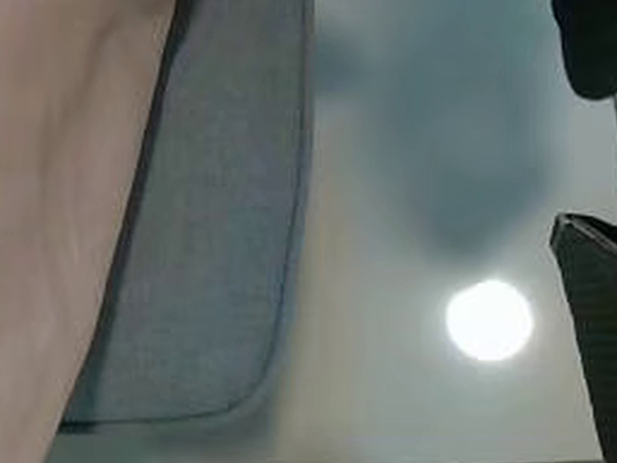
Q1. How far do you reckon the surface at [118, 113] is from the surface at [498, 236]? I need it in cm. A rough figure will do. Number only.
A1. 50

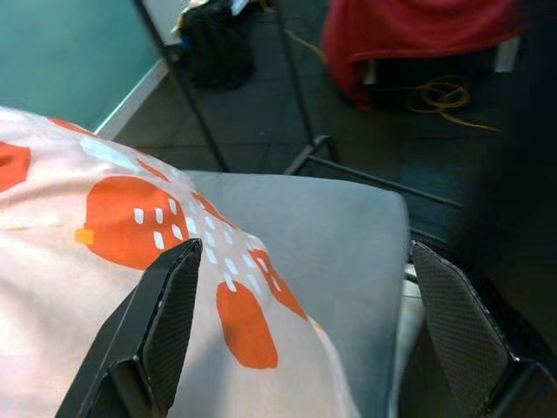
Q2. How far do you reckon the surface at [285, 374] is from the surface at [166, 326]? I need it in cm. A rough figure will do. Number only.
A2. 12

